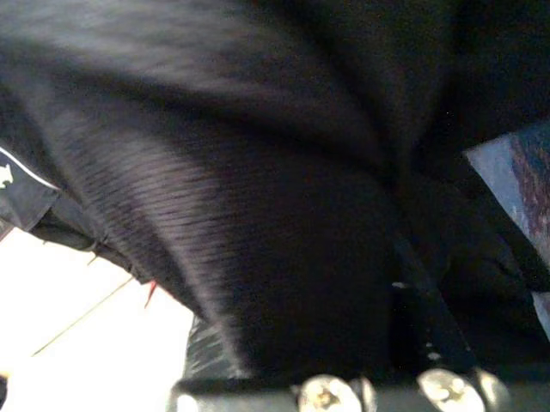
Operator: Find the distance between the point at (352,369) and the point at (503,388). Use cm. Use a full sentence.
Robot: The estimated distance from the point at (503,388) to the point at (352,369) is 2.4 centimetres.
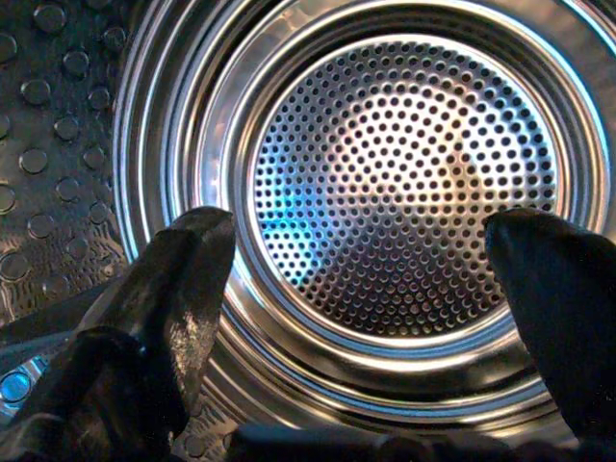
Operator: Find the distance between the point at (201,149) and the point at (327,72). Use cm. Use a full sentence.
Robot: The estimated distance from the point at (327,72) to the point at (201,149) is 16.6 centimetres.
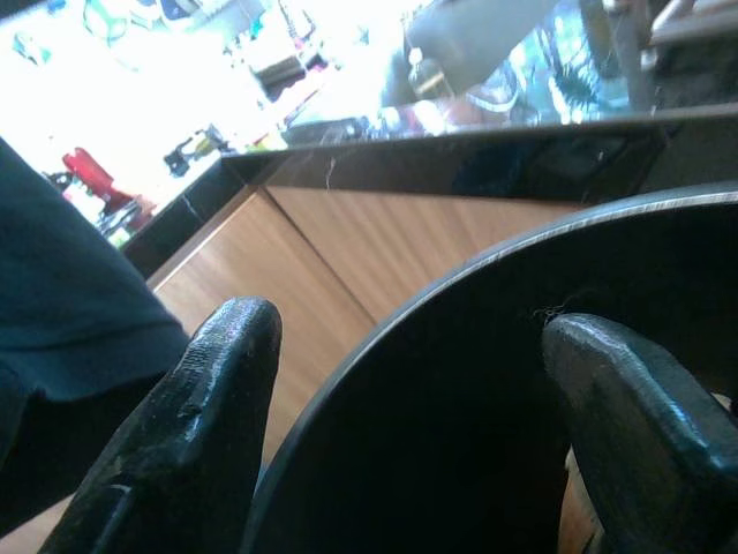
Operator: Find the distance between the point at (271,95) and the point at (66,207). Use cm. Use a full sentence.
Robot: The estimated distance from the point at (66,207) to the point at (271,95) is 110.2 centimetres.
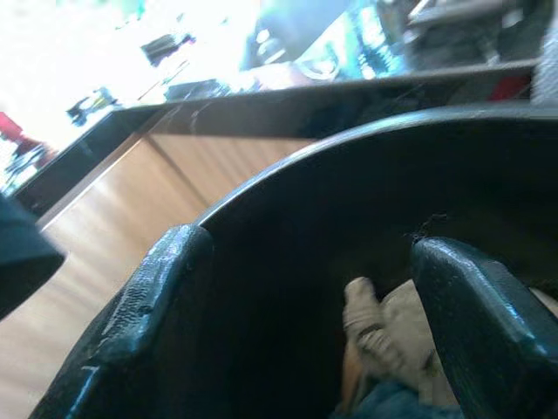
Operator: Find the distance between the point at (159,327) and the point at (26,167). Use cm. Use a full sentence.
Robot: The estimated distance from the point at (26,167) to the point at (159,327) is 127.9 centimetres.
